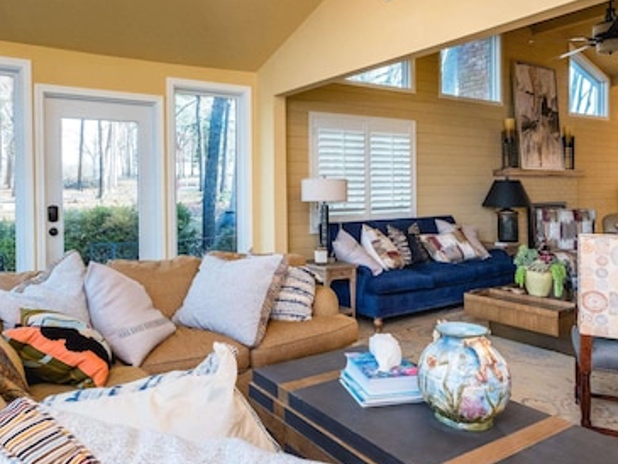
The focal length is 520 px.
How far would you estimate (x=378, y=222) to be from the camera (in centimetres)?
554

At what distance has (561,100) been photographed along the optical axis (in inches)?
302

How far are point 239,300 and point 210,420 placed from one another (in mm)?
1647

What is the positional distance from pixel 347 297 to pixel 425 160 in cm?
220

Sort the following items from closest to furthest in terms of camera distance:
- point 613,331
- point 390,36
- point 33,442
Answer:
point 33,442, point 613,331, point 390,36

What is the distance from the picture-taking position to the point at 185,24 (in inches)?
159

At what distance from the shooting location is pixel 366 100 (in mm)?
5737

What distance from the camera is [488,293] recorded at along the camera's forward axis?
4268mm

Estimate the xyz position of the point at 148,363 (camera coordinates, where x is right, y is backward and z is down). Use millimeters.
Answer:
(-728, -2348, 588)

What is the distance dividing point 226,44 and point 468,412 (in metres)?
3.73

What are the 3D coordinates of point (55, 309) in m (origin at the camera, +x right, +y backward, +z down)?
(-1.12, -2.27, 0.34)

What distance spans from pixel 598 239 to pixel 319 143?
10.5 feet

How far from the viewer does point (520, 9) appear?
2.89m

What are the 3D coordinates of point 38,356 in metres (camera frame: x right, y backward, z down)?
(-1.02, -1.93, 0.46)

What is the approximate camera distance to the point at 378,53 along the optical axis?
148 inches

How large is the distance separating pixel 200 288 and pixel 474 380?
5.59ft

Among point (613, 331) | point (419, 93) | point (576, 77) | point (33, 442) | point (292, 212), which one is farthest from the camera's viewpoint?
point (576, 77)

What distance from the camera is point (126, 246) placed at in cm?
436

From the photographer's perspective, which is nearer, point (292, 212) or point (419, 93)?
point (292, 212)

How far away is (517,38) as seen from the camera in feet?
22.9

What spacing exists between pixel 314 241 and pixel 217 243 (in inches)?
40.8

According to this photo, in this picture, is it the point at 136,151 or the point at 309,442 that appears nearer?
the point at 309,442

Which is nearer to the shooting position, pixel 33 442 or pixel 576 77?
pixel 33 442
